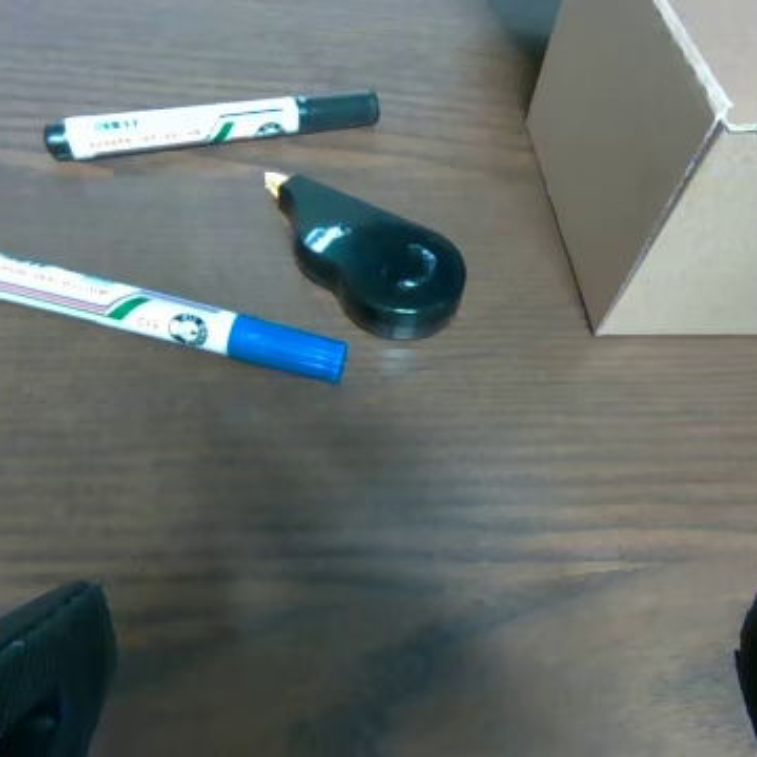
### Calling sorted(objects, key=lambda o: o.y) on pixel coordinates with y pointing down, which is first, the blue marker at [11, 280] or the smooth white cylindrical whiteboard marker at [87, 137]?
the smooth white cylindrical whiteboard marker

### In an upside-down mirrored copy of this picture, flipped only top to bottom, which half holds the smooth white cylindrical whiteboard marker at [87, 137]: left or right?
left

### Scanning the photo from top to bottom, do you reach the smooth white cylindrical whiteboard marker at [87, 137] before the blue marker at [11, 280]?
yes

